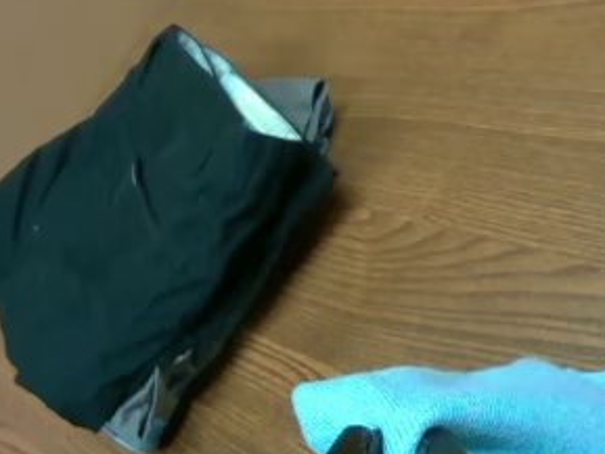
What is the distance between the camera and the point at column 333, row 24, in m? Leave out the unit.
0.687
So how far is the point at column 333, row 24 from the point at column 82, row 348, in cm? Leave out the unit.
39.4
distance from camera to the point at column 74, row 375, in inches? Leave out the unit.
19.0
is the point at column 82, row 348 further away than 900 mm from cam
no
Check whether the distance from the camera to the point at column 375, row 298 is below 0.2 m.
no
